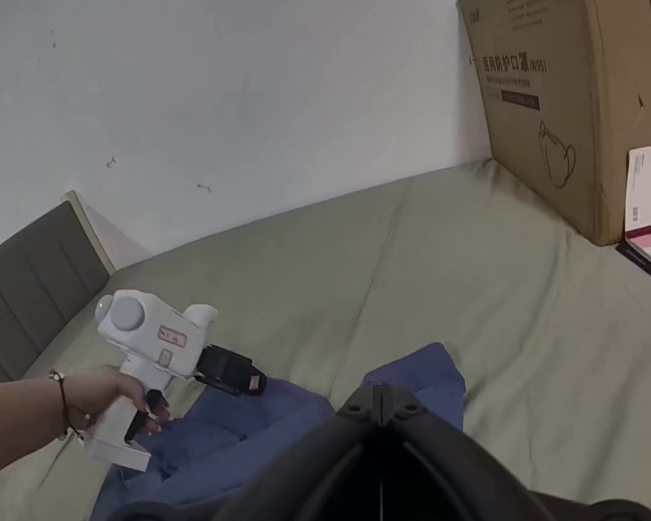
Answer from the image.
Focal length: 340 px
the spot at pixel (x=510, y=261)/the spot at pixel (x=389, y=147) farther from lens:
spot at pixel (x=389, y=147)
the spot at pixel (x=415, y=359)/the spot at pixel (x=402, y=25) farther from lens:
spot at pixel (x=402, y=25)
depth to the spot at pixel (x=627, y=259) (inches):
15
the spot at pixel (x=262, y=330) vs the spot at pixel (x=289, y=174) nearer:
spot at pixel (x=262, y=330)
